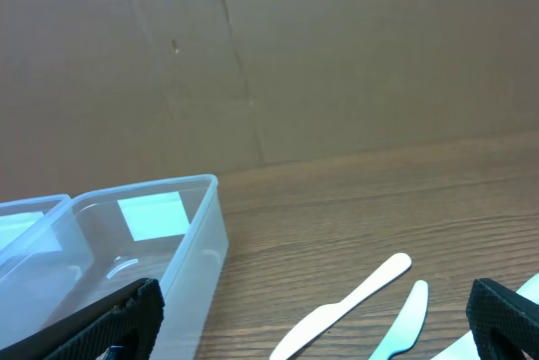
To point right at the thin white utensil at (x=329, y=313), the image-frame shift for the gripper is down.
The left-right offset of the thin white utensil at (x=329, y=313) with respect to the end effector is 1.7 cm to the right.
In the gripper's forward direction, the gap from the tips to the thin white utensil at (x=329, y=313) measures 15.5 cm.
